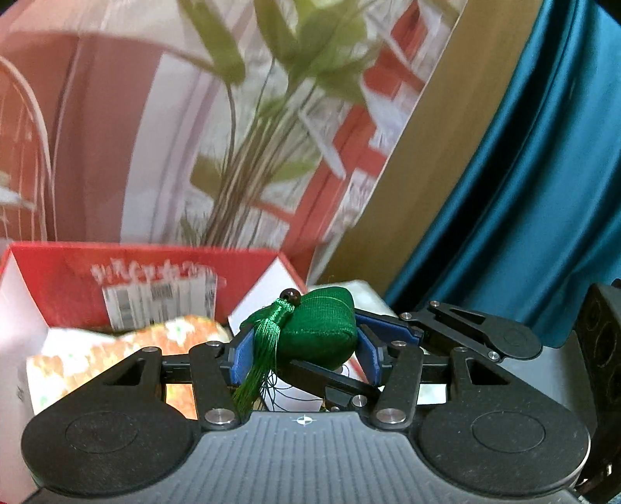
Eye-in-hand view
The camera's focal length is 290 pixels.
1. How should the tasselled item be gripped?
Gently, by its padded body
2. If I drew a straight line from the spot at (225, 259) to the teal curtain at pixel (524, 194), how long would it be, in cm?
56.3 cm
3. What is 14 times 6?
14 times 6 is 84.
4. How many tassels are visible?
One
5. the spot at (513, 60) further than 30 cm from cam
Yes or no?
Yes
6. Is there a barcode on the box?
Yes
